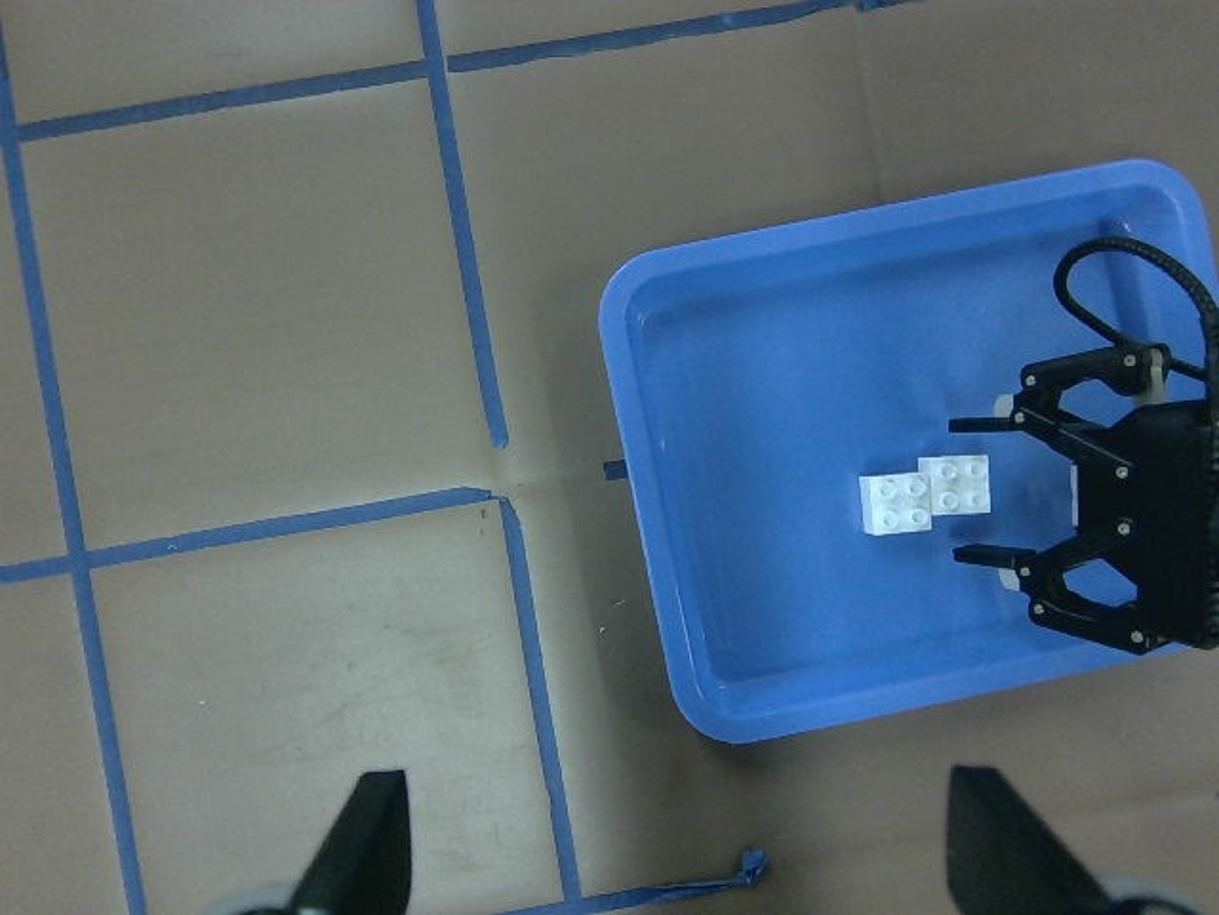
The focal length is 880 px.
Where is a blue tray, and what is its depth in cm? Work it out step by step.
Pixel: (789, 361)
Edges: (888, 206), (985, 690)
Size in pixels = √((985 - 888)² + (690 - 206)²) = 494 px
True size ≈ 26.5 cm
Distance from the camera = focal length · true size / size in pixels = 880 · 26.5 / 494 = 47.2 cm
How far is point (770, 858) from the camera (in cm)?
49.9
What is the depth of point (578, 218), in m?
0.497
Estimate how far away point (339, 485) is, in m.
0.493
